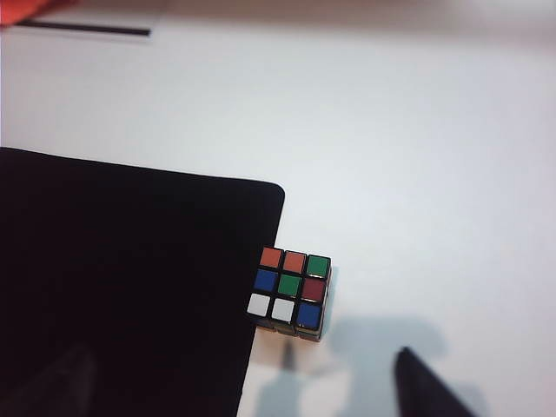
Q: Find the distance between the point at (243, 306) and the camera.
A: 14.1 inches
B: 26.7 inches
C: 50.5 inches
A: A: 14.1 inches
Q: Which one's nearer, the point at (39, 81) or the point at (330, 212)?
A: the point at (330, 212)
B: the point at (39, 81)
A: A: the point at (330, 212)
Q: Along the viewing direction, how far away is the point at (193, 258)?
A: 146.2 inches
B: 15.1 inches
C: 32.2 inches
D: 68.6 inches
A: B: 15.1 inches
Q: What's the range from the camera to the point at (13, 250)?
A: 28.1 inches
B: 9.1 inches
C: 16.0 inches
A: C: 16.0 inches
Q: What's the depth to the point at (148, 166)?
A: 9.3 inches
B: 17.5 inches
A: B: 17.5 inches
Q: How far does the camera sit from the point at (484, 89)?
A: 17.9 inches
B: 9.2 inches
C: 4.7 inches
A: A: 17.9 inches
Q: Distance of the point at (243, 306) relative to the point at (39, 81)?
A: 16.7 inches
B: 35.4 inches
C: 24.3 inches
A: A: 16.7 inches
